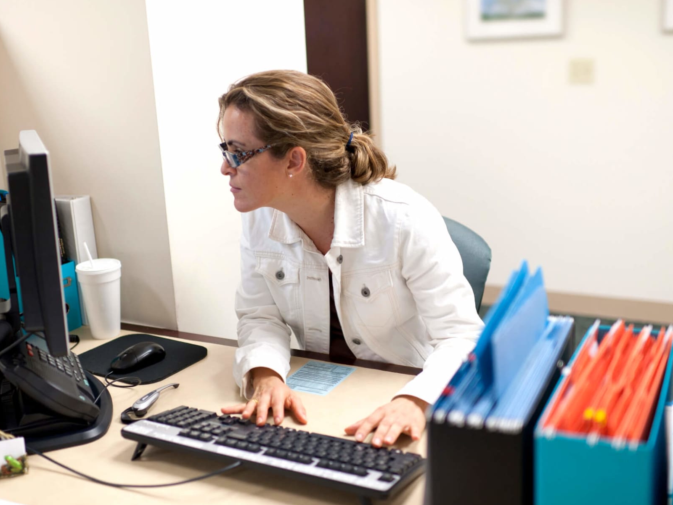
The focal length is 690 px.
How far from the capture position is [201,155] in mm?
1925

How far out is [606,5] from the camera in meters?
3.17

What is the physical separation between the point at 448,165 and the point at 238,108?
7.54ft

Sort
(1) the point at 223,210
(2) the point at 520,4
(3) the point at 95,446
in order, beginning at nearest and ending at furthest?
(3) the point at 95,446
(1) the point at 223,210
(2) the point at 520,4

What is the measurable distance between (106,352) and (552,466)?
124 cm

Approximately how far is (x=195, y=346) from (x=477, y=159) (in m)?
2.36

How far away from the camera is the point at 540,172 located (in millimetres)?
3471

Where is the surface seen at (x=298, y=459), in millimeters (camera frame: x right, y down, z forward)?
(-56, 302, 1015)

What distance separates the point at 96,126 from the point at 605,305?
2.70 m

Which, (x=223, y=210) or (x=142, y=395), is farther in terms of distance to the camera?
(x=223, y=210)

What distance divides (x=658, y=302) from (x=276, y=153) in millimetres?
2587

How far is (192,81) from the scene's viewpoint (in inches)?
73.4

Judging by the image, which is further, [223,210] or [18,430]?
[223,210]

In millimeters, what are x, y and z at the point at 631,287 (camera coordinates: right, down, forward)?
(1446, 172, 3458)

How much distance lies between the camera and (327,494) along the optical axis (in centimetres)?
99

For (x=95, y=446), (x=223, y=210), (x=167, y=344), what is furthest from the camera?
(x=223, y=210)

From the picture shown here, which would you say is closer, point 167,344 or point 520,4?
point 167,344

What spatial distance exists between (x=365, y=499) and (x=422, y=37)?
9.79 ft

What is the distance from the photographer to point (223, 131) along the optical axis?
1.54 meters

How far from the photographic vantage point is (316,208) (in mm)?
1597

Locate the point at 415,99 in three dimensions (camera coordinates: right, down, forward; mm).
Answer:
(414, -798, 3636)

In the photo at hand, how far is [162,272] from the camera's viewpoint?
183 cm

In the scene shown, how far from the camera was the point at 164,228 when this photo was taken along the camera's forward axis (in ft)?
5.92
